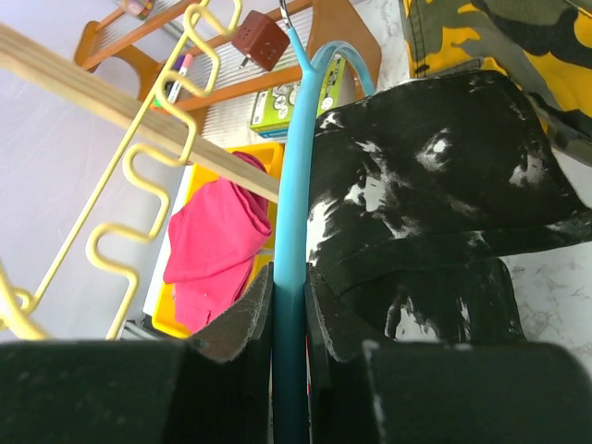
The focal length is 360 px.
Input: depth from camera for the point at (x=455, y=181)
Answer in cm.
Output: approximately 21.4 cm
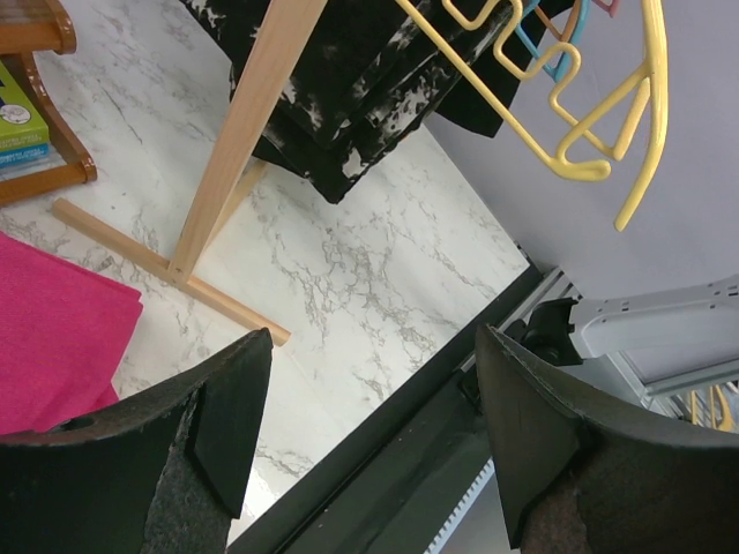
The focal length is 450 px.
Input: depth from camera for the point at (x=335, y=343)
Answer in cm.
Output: approximately 56.6 cm
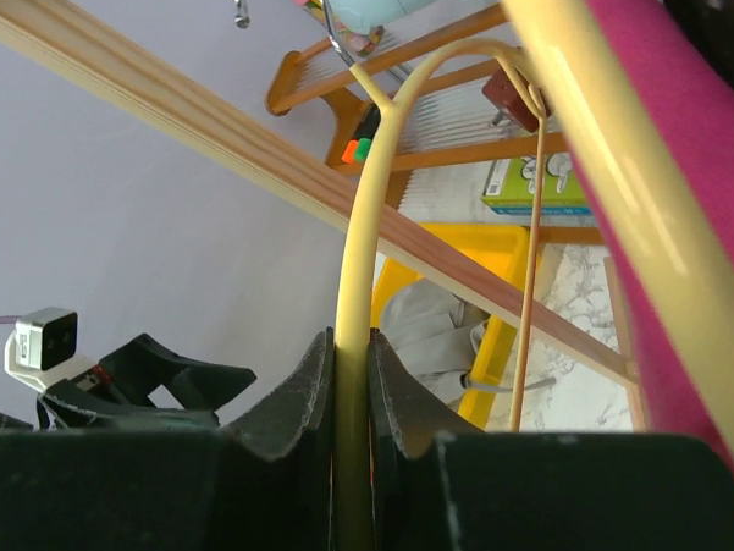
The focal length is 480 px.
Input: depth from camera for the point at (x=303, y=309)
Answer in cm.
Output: approximately 90.1 cm
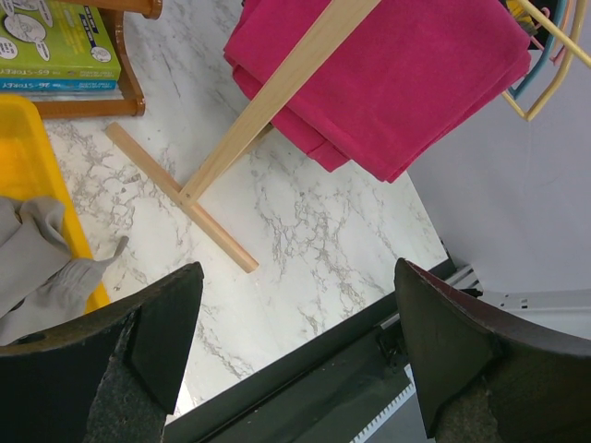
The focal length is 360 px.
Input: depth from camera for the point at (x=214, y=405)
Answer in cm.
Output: approximately 44.0 cm
